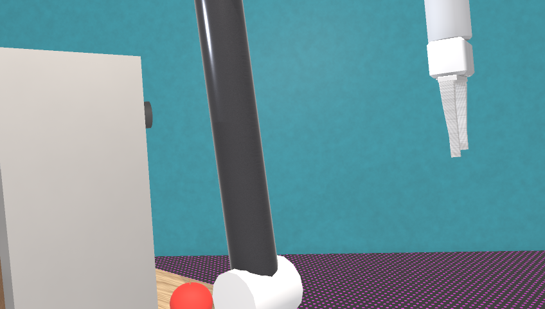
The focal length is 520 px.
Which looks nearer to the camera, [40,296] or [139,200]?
[40,296]

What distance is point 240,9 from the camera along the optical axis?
2.863 ft

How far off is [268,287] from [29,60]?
0.506 meters

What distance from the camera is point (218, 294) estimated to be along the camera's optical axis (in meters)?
0.884

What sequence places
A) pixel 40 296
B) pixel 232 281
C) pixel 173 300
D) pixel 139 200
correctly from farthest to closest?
1. pixel 173 300
2. pixel 232 281
3. pixel 139 200
4. pixel 40 296

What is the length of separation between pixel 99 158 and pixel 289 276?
413mm

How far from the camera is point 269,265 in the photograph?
0.870 meters

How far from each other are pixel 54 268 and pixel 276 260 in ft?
1.334

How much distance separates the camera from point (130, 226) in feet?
2.197

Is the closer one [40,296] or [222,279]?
[40,296]

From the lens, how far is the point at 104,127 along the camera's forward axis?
2.069ft

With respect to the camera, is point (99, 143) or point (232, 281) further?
point (232, 281)

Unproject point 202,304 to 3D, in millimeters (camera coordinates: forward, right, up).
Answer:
(982, -133, -283)

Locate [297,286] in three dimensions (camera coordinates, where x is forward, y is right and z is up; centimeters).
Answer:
(89.8, 4.3, -22.8)

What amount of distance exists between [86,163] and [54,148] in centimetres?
4.5

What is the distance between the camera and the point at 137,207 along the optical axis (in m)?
0.679

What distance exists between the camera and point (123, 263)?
660mm

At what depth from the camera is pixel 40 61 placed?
557mm

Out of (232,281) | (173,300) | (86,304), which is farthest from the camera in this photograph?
(173,300)

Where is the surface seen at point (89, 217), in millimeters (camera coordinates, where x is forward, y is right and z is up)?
(614, -216, -75)

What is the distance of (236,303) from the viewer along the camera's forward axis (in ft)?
2.801

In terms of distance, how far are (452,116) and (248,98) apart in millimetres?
379

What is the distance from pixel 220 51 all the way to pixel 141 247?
1.137 feet
